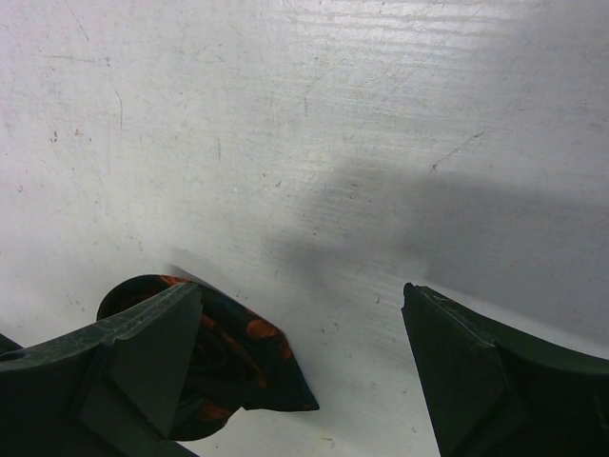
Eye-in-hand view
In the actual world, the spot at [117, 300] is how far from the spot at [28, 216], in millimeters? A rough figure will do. 137 mm
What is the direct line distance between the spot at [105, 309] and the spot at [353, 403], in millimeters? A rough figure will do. 163 mm
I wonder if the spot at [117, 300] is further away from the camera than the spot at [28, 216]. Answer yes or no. no
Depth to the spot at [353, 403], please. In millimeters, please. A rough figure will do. 210 mm
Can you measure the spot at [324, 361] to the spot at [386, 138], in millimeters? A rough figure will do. 127 mm
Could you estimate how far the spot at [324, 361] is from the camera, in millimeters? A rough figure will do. 207 mm
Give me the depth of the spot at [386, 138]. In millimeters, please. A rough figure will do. 145 mm
